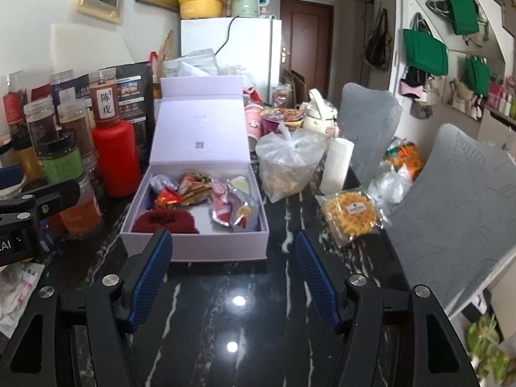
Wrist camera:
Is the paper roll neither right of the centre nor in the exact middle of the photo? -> No
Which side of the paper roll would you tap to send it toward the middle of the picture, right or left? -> Right
